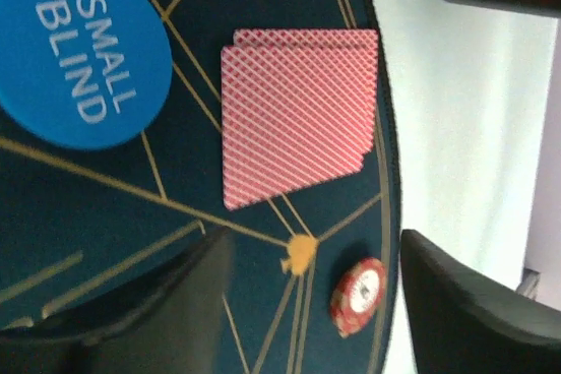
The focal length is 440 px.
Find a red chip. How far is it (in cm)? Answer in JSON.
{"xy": [359, 292], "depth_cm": 25.1}
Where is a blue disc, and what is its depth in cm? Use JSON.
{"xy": [74, 57], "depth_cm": 11.8}
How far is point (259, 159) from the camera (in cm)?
18.3
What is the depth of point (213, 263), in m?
0.126
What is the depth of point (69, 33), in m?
0.116
